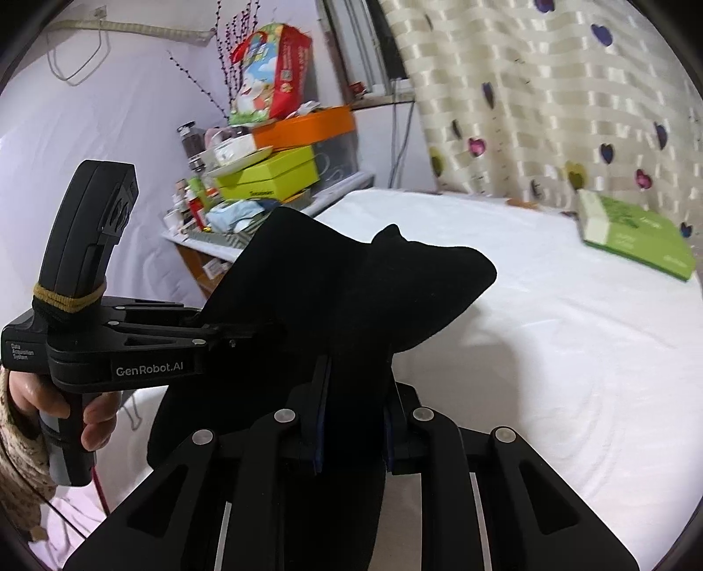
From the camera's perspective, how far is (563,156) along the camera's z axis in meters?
0.362

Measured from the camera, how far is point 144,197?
0.768 meters

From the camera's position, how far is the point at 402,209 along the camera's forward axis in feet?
1.398

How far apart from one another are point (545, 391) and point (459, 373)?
7.1 centimetres

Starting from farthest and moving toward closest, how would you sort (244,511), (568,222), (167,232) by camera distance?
1. (167,232)
2. (568,222)
3. (244,511)

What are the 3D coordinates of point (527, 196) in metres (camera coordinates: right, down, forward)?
(0.349, -0.191, 0.422)

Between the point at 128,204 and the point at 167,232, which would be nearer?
the point at 128,204

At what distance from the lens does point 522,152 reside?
382 millimetres

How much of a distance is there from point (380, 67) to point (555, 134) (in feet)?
1.650

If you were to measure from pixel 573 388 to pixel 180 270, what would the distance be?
1.199m

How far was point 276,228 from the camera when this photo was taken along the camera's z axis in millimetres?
223

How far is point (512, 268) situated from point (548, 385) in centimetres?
14.3

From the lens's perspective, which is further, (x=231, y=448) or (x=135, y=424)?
(x=135, y=424)

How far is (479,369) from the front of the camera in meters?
0.183

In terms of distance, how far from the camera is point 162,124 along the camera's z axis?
2.314ft

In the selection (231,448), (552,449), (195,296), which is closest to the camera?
(231,448)

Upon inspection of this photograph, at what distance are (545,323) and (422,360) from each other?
0.386 ft

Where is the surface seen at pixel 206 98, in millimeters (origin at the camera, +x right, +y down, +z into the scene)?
(-564, -778, 752)

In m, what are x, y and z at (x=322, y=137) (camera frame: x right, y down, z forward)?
(-0.065, -0.387, 0.588)

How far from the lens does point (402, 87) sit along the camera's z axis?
0.530 meters

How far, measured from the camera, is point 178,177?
85.3 cm

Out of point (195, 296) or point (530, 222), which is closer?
point (530, 222)

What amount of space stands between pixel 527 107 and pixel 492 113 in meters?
0.077
